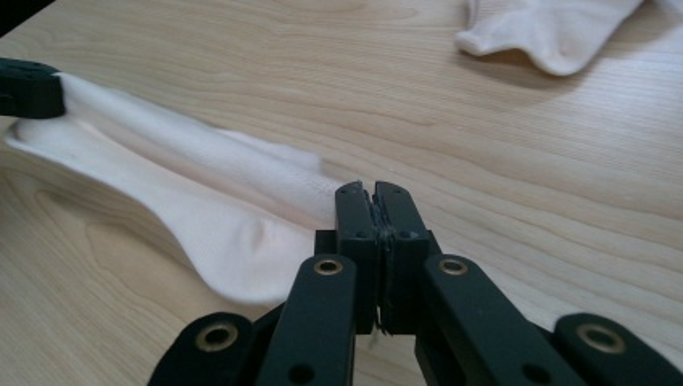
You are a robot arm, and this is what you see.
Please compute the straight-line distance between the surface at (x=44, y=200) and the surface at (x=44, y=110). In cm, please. 6.4 cm
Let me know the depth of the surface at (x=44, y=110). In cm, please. 17.8 cm
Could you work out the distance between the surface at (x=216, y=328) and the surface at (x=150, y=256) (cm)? 13.6 cm
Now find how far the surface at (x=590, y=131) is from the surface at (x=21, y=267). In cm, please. 29.2 cm
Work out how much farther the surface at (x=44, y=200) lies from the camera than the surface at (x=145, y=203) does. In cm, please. 5.0 cm
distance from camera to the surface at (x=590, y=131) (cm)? 15.8 cm
